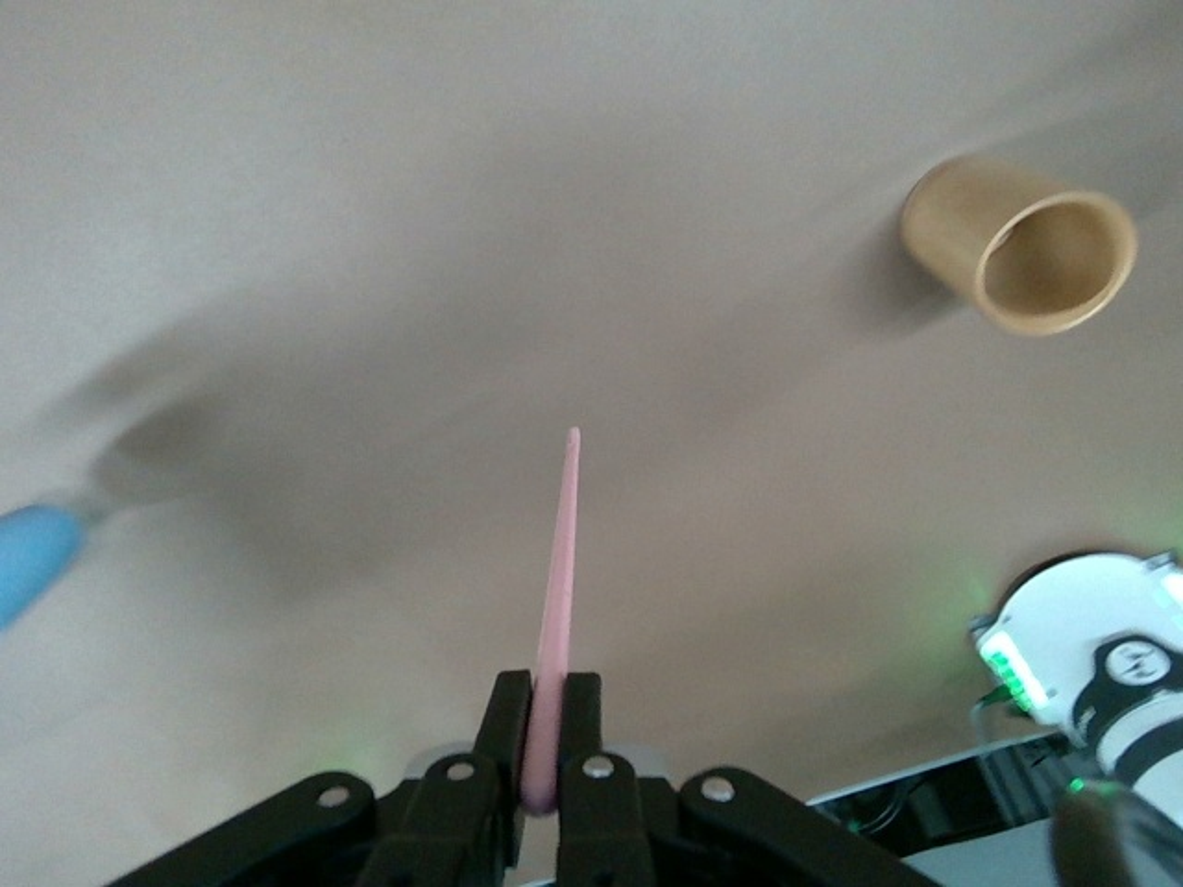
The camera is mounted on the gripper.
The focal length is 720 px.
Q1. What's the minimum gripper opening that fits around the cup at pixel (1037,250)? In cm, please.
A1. 8.2

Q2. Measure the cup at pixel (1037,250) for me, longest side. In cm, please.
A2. 14.4

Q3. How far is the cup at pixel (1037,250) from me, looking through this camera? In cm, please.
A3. 46.2

